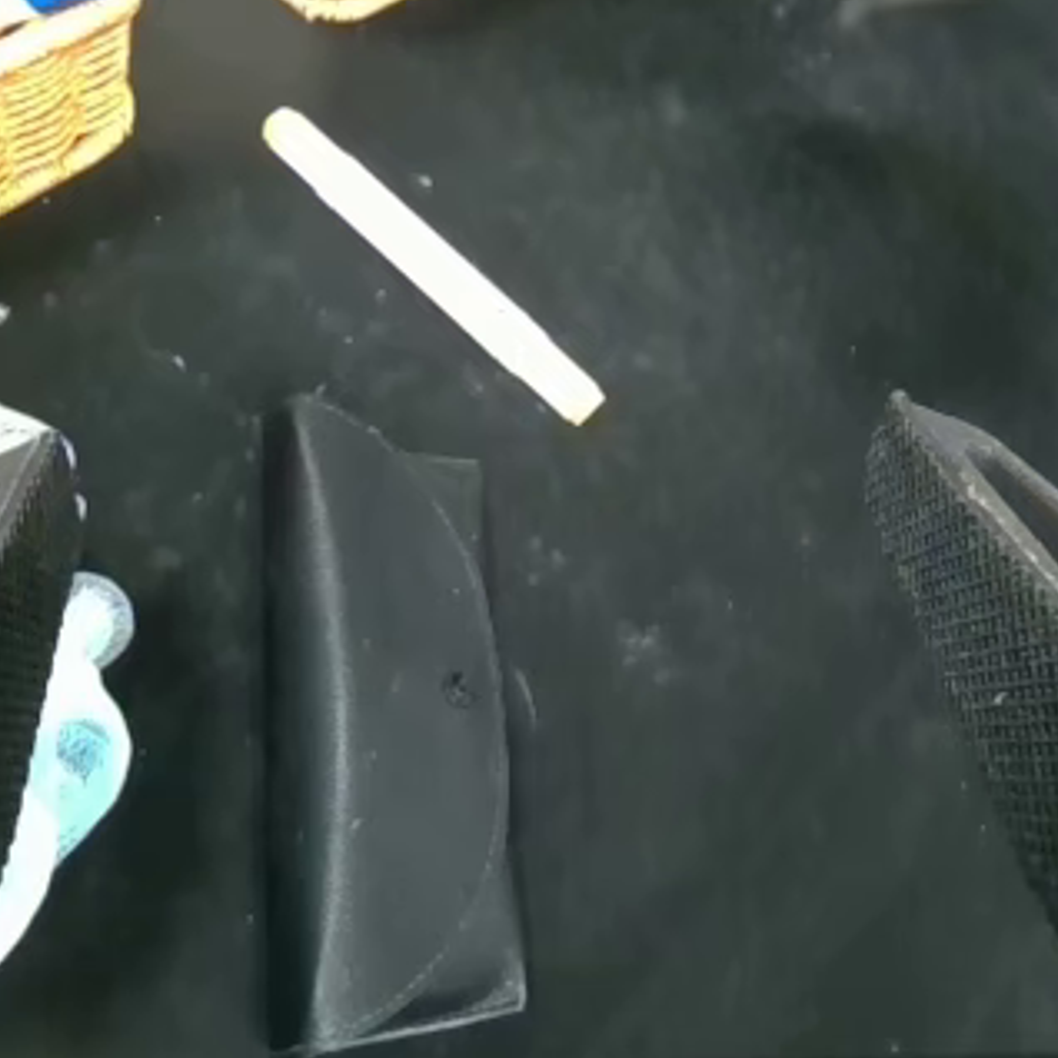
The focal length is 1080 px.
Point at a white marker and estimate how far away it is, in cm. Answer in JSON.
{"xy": [364, 204], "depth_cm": 38.0}
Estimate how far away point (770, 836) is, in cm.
32.9
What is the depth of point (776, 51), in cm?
47.5
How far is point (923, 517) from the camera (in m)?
0.109
